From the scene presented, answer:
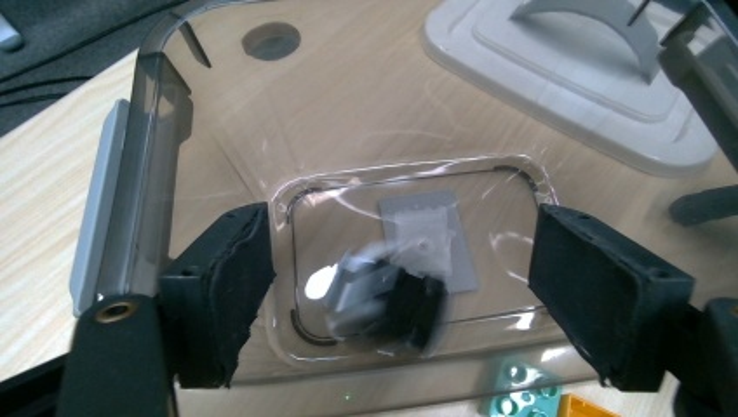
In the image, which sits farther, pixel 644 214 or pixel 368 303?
pixel 644 214

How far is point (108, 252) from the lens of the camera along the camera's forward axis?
0.363ft

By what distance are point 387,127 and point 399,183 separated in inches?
1.99

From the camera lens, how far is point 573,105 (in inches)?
11.31

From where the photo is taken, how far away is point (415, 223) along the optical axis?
250 mm

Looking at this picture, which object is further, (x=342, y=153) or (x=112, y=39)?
(x=112, y=39)

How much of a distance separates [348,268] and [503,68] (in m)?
0.206

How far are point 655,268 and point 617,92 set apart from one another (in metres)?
0.281

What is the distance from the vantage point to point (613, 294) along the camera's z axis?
0.073 metres

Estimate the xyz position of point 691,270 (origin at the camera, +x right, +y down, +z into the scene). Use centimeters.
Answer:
(20.7, 4.0, 24.1)

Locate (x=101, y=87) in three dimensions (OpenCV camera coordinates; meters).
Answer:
(-0.221, -0.100, 0.310)

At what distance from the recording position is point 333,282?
233 mm

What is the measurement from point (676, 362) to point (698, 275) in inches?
9.16

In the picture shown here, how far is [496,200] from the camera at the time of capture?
0.260 m

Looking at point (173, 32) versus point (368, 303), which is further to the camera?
point (368, 303)

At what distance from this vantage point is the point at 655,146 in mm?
270

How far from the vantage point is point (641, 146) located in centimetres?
27.1

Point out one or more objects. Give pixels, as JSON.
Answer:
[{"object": "clear container", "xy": [164, 129]}]
